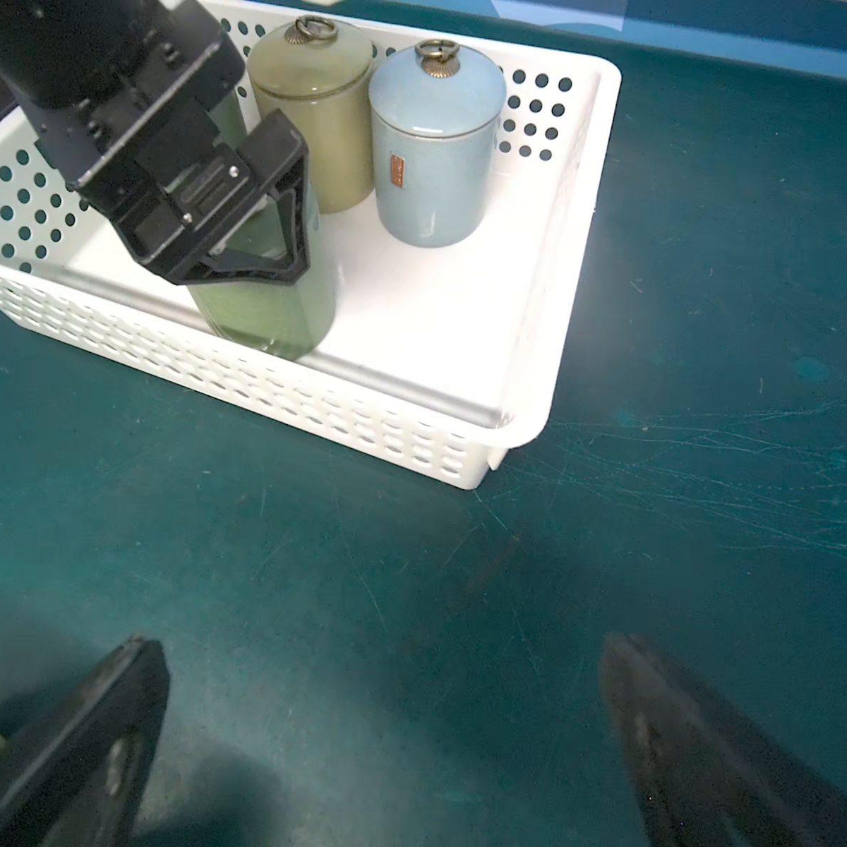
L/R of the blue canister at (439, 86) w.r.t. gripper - Right.
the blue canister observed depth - 26.8 cm.
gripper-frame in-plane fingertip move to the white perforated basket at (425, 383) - 2.8 cm right, 3.2 cm down.
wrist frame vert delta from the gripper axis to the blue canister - 11.8 cm up.
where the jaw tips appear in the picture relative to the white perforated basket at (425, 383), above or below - Below.
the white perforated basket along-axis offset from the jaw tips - 20.3 cm.
